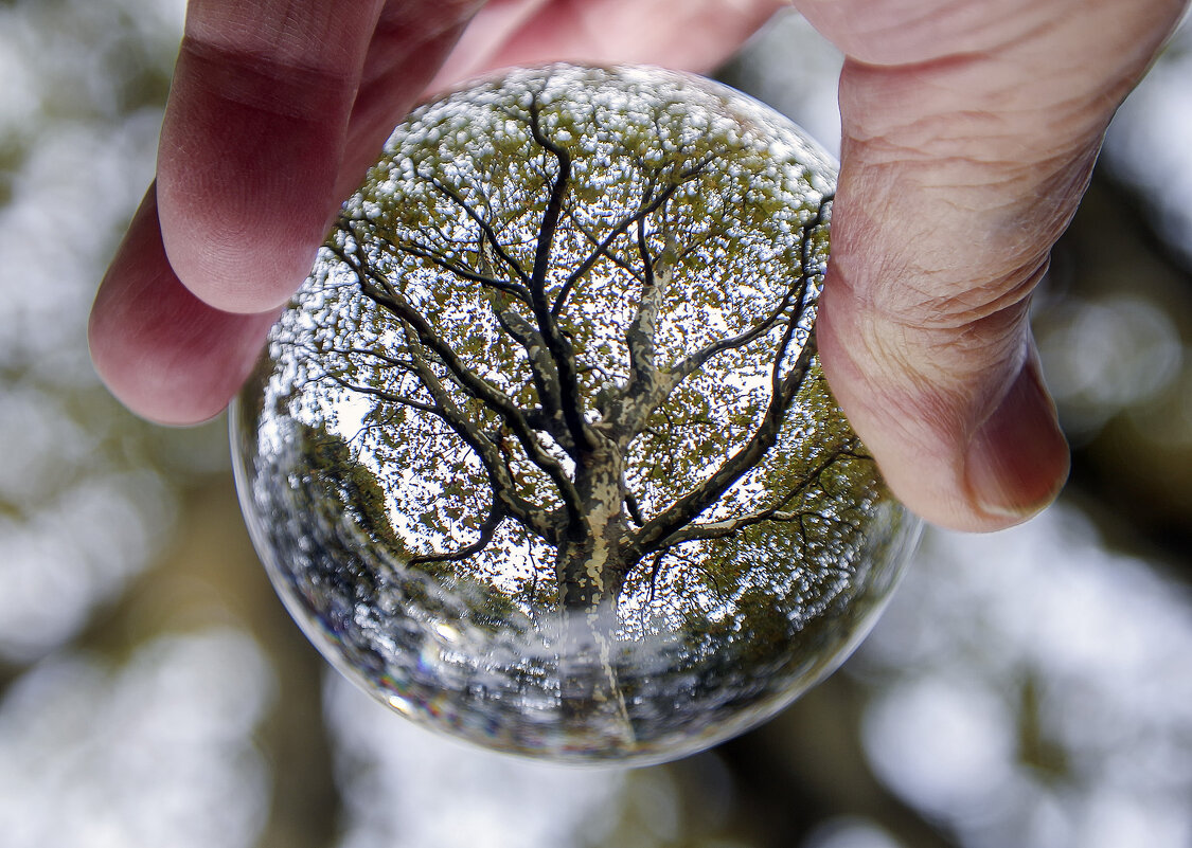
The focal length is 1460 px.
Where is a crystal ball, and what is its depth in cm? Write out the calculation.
Position in the image: (570, 421)
Edge pixels: (565, 69), (580, 760)
Apparent size = √((580 - 565)² + (760 - 69)²) = 691 px
True size ≈ 6.9 cm
Distance = focal length × true size / apparent size = 1460 × 6.9 / 691 = 14.6 cm
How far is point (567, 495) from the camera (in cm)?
14.2
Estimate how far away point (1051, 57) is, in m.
0.137
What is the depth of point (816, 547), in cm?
15.0
